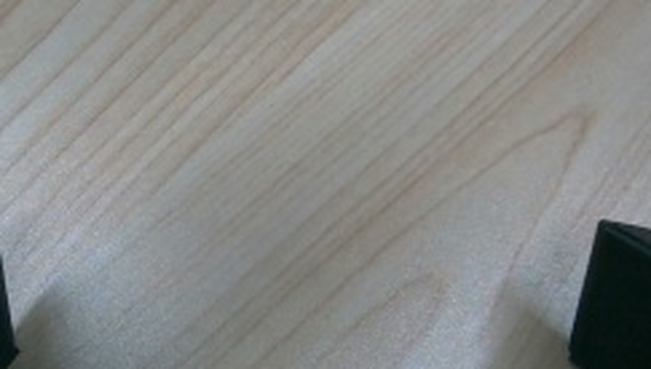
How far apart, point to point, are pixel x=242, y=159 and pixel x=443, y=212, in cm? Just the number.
3.9
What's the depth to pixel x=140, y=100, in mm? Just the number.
115
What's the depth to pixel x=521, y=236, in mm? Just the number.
111
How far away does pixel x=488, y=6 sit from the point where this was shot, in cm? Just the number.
13.8
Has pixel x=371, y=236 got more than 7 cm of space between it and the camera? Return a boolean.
True
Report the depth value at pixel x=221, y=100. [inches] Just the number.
4.6
